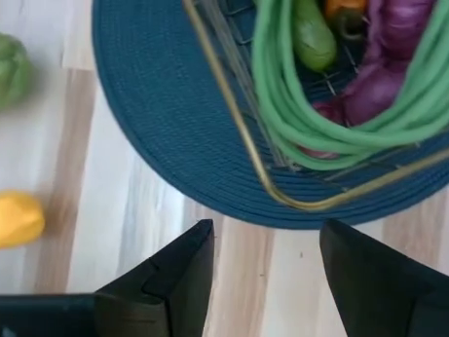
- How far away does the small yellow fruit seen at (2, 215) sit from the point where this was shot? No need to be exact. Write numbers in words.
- Twenty-four centimetres
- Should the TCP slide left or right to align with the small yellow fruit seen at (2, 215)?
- Left
